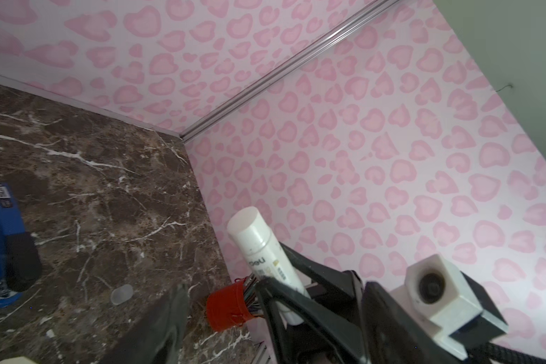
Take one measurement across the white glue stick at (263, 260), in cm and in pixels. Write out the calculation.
True span: about 2.4 cm
Edge pixels: (251, 268), (282, 249)
Span in pixels = sqrt((282 - 251)^2 + (268 - 249)^2) = 36 px
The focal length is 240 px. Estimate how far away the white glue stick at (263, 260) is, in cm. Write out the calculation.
Depth = focal length * true span / span in pixels = 240 * 2.4 / 36 = 16.0 cm
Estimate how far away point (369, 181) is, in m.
0.733
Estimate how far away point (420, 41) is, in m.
0.723
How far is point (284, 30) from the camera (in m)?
0.685
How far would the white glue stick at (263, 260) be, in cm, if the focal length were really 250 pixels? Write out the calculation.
Depth = focal length * true span / span in pixels = 250 * 2.4 / 36 = 16.7 cm
